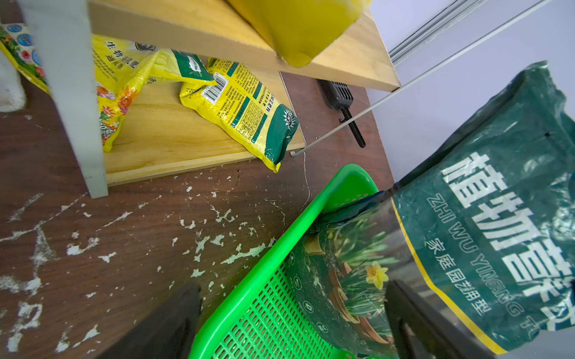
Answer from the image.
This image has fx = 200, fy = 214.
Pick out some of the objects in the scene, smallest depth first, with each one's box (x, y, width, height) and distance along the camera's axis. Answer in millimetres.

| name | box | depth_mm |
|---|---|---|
| yellow fertilizer bag | [227, 0, 144, 67] | 81 |
| green potting soil bag | [288, 62, 287, 296] | 153 |
| yellow fertilizer bag | [0, 24, 216, 128] | 180 |
| wooden shelf | [89, 0, 311, 91] | 181 |
| wooden shelf | [104, 66, 201, 120] | 216 |
| green plastic basket | [189, 164, 189, 195] | 258 |
| yellow fertilizer bag | [180, 58, 119, 115] | 264 |
| black plastic brush | [317, 80, 49, 68] | 512 |

